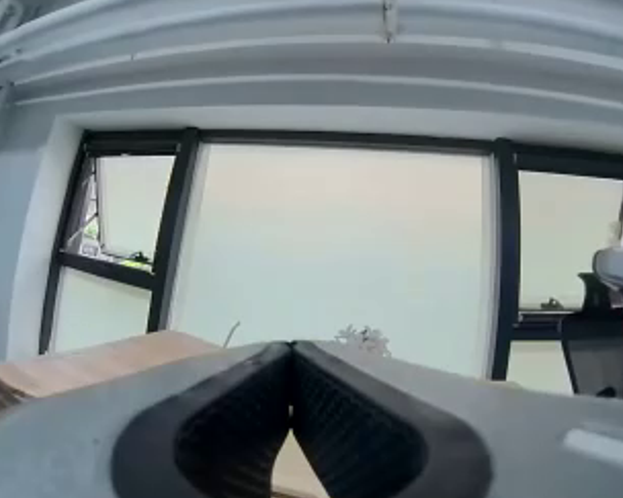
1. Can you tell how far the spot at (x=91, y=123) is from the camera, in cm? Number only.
162.2
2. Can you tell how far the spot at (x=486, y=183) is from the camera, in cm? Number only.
142.9
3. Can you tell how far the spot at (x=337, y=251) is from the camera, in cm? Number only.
152.1
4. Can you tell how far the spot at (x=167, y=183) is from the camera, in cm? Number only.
174.0
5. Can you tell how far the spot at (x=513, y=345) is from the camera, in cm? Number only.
129.2
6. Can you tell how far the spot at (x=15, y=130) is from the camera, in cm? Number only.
157.8
